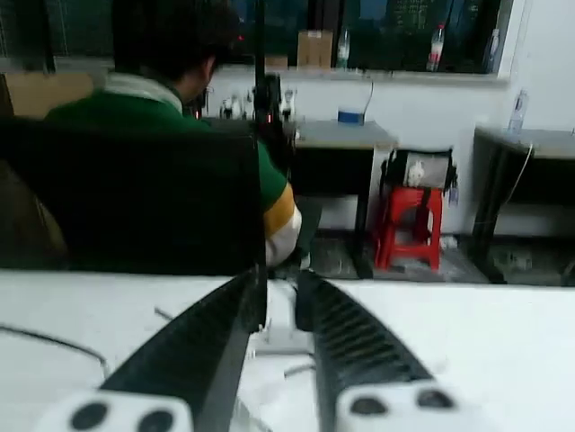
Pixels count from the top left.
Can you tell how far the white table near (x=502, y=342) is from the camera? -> About 0.45 metres.
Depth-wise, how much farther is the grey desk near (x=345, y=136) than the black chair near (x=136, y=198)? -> About 1.05 metres.
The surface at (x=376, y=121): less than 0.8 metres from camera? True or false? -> False.
